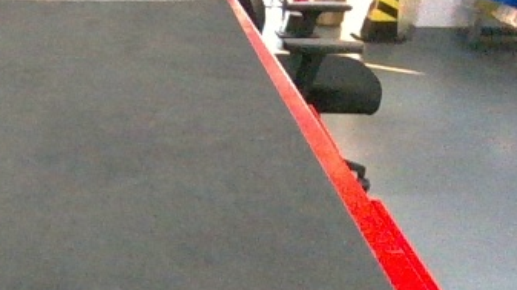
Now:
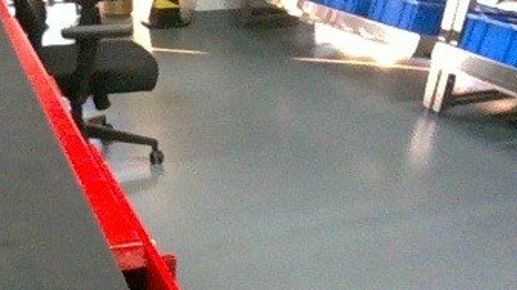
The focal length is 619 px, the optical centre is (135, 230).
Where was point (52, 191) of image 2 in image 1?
[339, 258]
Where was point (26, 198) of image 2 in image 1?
[308, 264]
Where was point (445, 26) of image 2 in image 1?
out of view
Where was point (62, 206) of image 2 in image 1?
[354, 282]
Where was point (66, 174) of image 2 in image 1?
[352, 237]
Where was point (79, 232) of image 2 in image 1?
out of view
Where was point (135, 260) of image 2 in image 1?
out of view
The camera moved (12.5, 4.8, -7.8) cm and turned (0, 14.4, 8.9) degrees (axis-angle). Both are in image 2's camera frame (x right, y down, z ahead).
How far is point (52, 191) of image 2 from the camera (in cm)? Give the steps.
Same point in image 1: (339, 258)
Lens distortion: small
Corrected for the turn = (339, 258) rotated by (0, -14.4, -8.9) degrees = (179, 238)
Parallax in x = 179 - 52 = 127 px
Pixels from centre = 179 - 135 = 44 px
Depth = (focal length * move right - pixels from centre * move ahead) / parallax = (619 * 12.5 - 44 * (-7.8)) / 127 = (7737.5 - (-343.2)) / 127 = 8080.7 / 127 = 63.6 cm
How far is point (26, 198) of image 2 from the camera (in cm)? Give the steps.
Same point in image 1: (308, 264)
Lens distortion: small
Corrected for the turn = (308, 264) rotated by (0, -14.4, -8.9) degrees = (152, 248)
Parallax in x = 152 - 26 = 126 px
Pixels from centre = 152 - 135 = 17 px
Depth = (focal length * move right - pixels from centre * move ahead) / parallax = (619 * 12.5 - 17 * (-7.8)) / 126 = (7737.5 - (-132.6)) / 126 = 7870.1 / 126 = 62.5 cm
